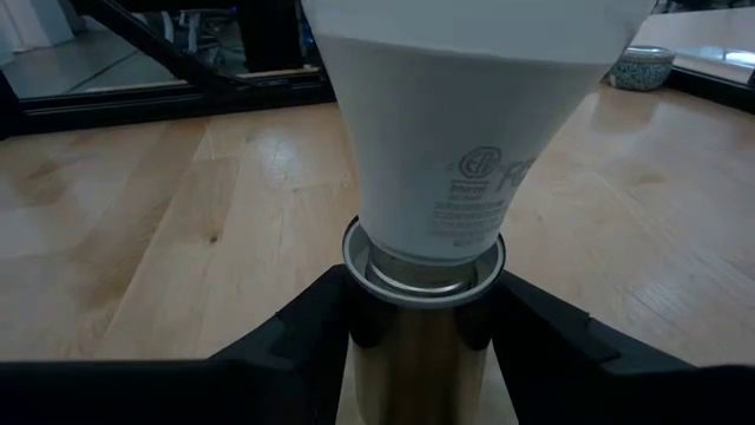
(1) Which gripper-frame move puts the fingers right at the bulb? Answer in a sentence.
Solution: Measured from the fingertips in the gripper frame, the bulb lies 2 millimeters right, 55 millimeters up and 39 millimeters back.
